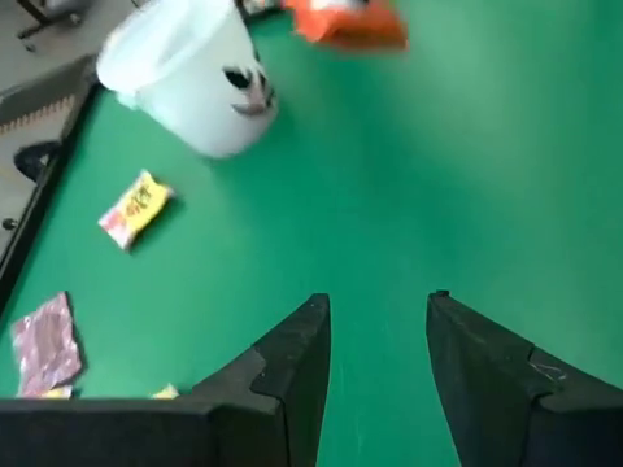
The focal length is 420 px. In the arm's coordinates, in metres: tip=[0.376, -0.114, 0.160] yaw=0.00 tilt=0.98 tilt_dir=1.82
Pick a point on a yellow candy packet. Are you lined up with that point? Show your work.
Yellow candy packet: pixel (143, 201)
Spot straight below the gripper: (460, 422)
Error right in the picture ≈ -0.287 m
Error up in the picture ≈ 0.231 m
Picture right, in the arm's axes = (cos(yaw), sin(yaw)) = (cos(0.00), sin(0.00)) = (1.000, 0.000)
Picture up, in the arm's axes = (-sin(yaw), cos(yaw)) = (0.000, 1.000)
Move = error right · picture right + error up · picture up = -0.287 · (1.000, 0.000) + 0.231 · (0.000, 1.000) = (-0.287, 0.231) m
Goal = tip + move = (0.376, -0.114) + (-0.287, 0.231) = (0.089, 0.117) m
Distance to move = √((-0.287)² + 0.231²) = 0.368 m
Lined up (within 0.02 m)? 0.368 ≥ 0.02, so no
